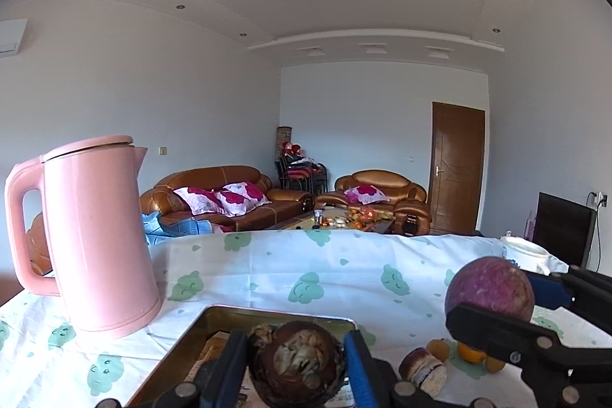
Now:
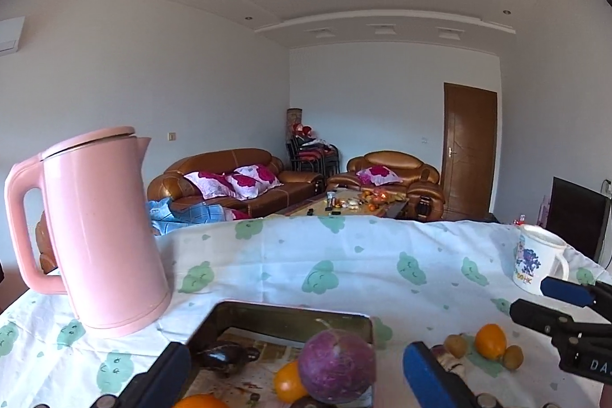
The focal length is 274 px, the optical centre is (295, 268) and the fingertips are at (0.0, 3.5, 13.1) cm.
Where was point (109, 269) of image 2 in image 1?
[103, 272]
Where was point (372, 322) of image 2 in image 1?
[356, 328]
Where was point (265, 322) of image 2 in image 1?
[253, 327]
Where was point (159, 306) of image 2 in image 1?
[149, 311]
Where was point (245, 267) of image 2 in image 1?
[234, 277]
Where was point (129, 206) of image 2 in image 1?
[125, 211]
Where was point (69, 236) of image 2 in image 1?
[66, 238]
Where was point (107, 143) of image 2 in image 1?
[107, 150]
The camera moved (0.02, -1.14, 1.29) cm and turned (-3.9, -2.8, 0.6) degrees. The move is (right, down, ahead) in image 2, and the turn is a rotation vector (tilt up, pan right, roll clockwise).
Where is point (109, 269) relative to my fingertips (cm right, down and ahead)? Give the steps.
Match in image 1: (103, 272)
Lens distortion: too large to triangulate
Depth ~ 24.6 cm
Right of the camera ~ -20.1 cm
Down from the camera ~ 0.1 cm
From the fingertips = (right, down, depth) - fingertips = (-20.1, 0.1, 24.6) - (0.0, 3.5, 13.1) = (-20.1, -3.4, 11.5) cm
Between the fingers? no
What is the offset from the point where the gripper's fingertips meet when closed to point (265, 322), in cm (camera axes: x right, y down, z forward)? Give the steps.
Match in image 1: (253, 327)
Lens distortion: small
Corrected for the turn = (253, 327) rotated by (3.9, 2.8, -0.6) degrees = (268, 308)
Shift in y = 308 - 322 = -14 px
Pixels from centre = 308 - 268 = 40 px
Depth = (focal length * move down - pixels from centre * move ahead) / shift = (274 * (-1.14) - 40 * 1.29) / (-14) = (-312.36 - 51.6) / (-14) = -363.96 / (-14) = 26.0 cm
Right of the camera ~ -2.9 cm
Down from the camera ~ 5.3 cm
From the fingertips = (right, down, depth) - fingertips = (-2.9, 5.3, 26.0) - (0.0, 3.5, 13.1) = (-2.9, 1.8, 12.9) cm
Between the fingers? no
